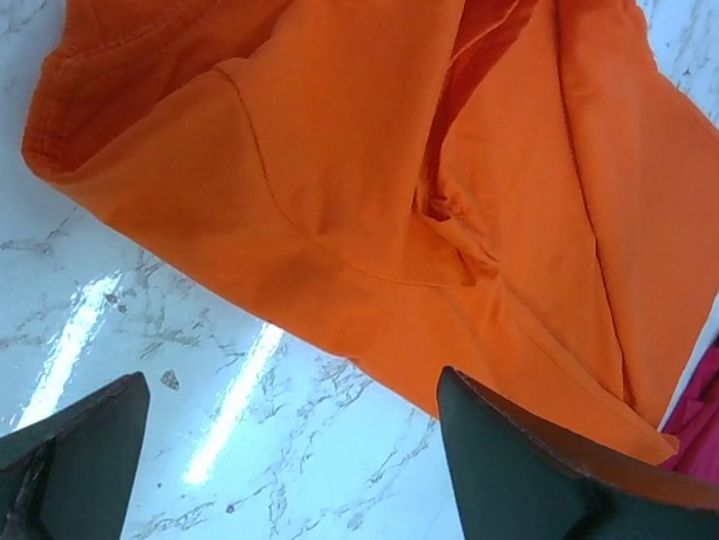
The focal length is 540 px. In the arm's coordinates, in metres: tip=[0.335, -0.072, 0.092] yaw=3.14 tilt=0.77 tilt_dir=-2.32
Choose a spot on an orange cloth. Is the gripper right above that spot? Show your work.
Orange cloth: pixel (463, 179)
Going straight down, the gripper lands at: (179, 309)
Offset right in the picture ≈ 0.142 m
Offset up in the picture ≈ 0.043 m
Picture right, in the arm's axes = (cos(yaw), sin(yaw)) = (cos(3.14), sin(3.14)) = (-1.000, 0.002)
Picture up, in the arm's axes = (-sin(yaw), cos(yaw)) = (-0.002, -1.000)
Move = offset right * picture right + offset up * picture up = 0.142 * (-1.000, 0.002) + 0.043 * (-0.002, -1.000) = (-0.142, -0.043) m
New position = tip + move = (0.335, -0.072) + (-0.142, -0.043) = (0.193, -0.115) m
Length of the move = sqrt((-0.142)^2 + (-0.043)^2) = 0.148 m
Lined up (within 0.02 m)? 0.148 >= 0.02, so no
